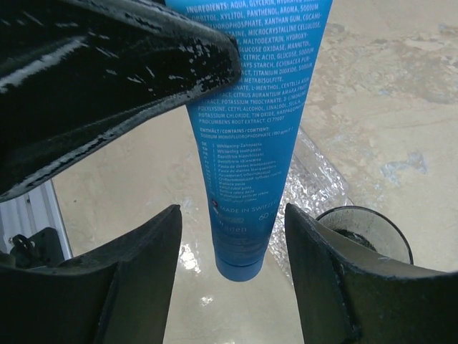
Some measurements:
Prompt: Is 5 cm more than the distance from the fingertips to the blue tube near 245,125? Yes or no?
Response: No.

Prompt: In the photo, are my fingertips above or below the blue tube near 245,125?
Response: Below.

